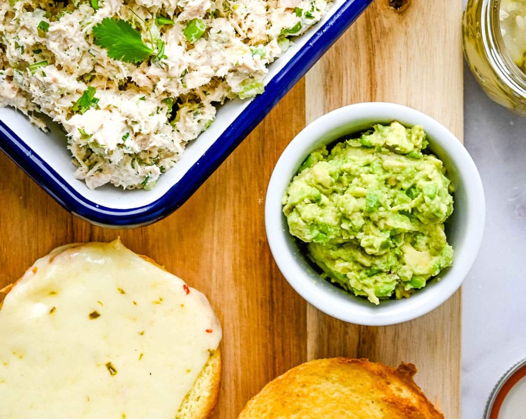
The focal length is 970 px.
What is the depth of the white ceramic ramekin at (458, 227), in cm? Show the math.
Opposite edges: (374, 101), (374, 325)
Physical span ≈ 9.4 cm
Span in the image = 325 - 101 = 224 px
Depth = focal length × physical span / span in the image = 970 × 9.4 / 224 = 40.7 cm
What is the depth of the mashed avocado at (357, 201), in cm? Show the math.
Opposite edges: (377, 123), (377, 305)
Physical span ≈ 7.4 cm
Span in the image = 305 - 123 = 182 px
Depth = focal length × physical span / span in the image = 970 × 7.4 / 182 = 39.4 cm
